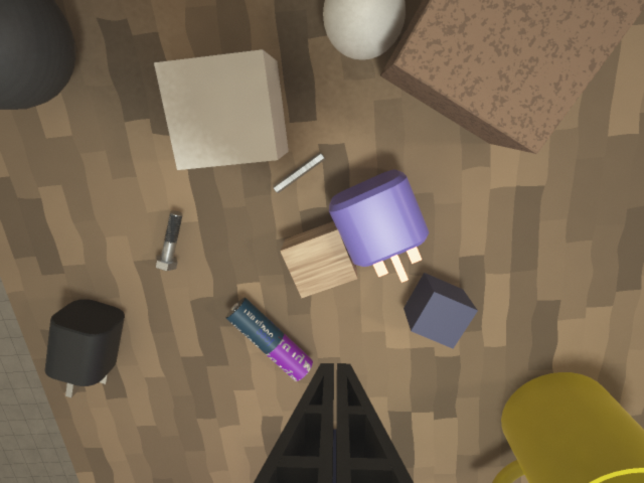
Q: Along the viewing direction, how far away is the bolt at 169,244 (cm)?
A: It's 24.4 centimeters away.
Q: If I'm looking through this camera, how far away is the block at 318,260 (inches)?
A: Maybe 9.1 inches.
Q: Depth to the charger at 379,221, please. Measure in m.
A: 0.206 meters, roughly.
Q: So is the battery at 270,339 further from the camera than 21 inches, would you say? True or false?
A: False
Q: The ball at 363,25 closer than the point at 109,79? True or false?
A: True
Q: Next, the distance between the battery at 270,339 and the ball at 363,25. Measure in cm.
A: About 18.7 centimeters.
